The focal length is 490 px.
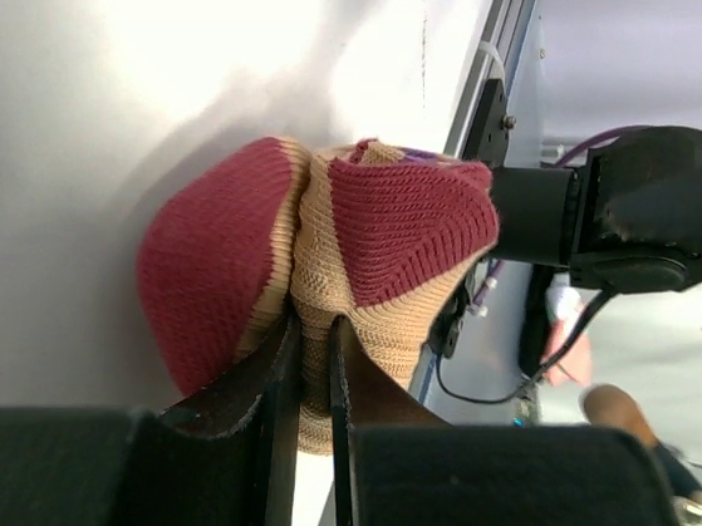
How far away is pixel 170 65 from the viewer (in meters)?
0.113

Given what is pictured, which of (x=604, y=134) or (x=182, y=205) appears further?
(x=604, y=134)

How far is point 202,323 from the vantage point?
0.113 metres

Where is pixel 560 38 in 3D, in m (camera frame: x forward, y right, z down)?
(0.533, 0.225, -0.242)

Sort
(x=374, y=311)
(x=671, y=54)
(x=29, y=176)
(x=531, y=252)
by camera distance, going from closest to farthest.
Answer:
(x=29, y=176)
(x=374, y=311)
(x=531, y=252)
(x=671, y=54)

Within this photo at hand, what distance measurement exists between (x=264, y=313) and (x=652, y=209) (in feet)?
0.350

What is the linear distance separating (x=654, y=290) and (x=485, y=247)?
19.9 cm

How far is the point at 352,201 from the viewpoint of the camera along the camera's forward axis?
0.396 feet

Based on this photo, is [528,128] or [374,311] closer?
[374,311]

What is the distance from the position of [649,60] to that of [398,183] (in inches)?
21.15

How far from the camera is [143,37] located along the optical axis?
106 mm

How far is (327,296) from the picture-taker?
12.8 cm

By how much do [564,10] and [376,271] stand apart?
1.655 ft

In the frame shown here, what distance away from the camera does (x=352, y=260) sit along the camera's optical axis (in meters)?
0.126

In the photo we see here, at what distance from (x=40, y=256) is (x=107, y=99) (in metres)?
0.035

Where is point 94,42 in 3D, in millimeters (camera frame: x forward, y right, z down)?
(96, -51, -44)

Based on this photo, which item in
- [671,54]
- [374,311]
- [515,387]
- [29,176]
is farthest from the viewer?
[515,387]

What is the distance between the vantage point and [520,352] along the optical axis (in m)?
0.682

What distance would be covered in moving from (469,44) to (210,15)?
239mm

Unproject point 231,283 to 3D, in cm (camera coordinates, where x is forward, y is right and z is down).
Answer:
(11.4, -2.8, 0.5)

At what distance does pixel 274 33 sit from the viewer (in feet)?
0.477

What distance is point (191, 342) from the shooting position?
0.113 meters

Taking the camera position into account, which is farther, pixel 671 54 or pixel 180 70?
pixel 671 54
